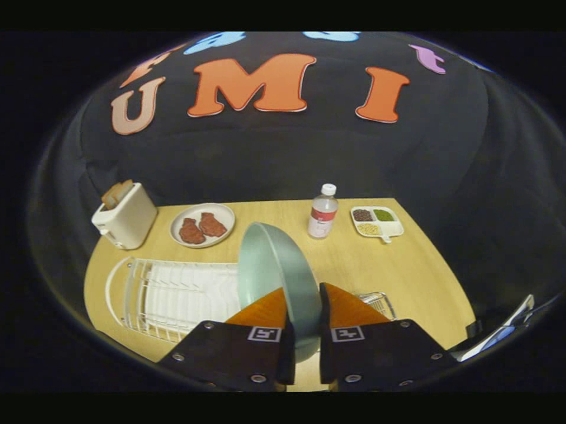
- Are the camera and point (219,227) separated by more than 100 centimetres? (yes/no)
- No.
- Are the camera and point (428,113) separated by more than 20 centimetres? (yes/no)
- Yes.
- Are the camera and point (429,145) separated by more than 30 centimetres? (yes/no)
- Yes.
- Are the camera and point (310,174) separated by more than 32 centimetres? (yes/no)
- Yes.
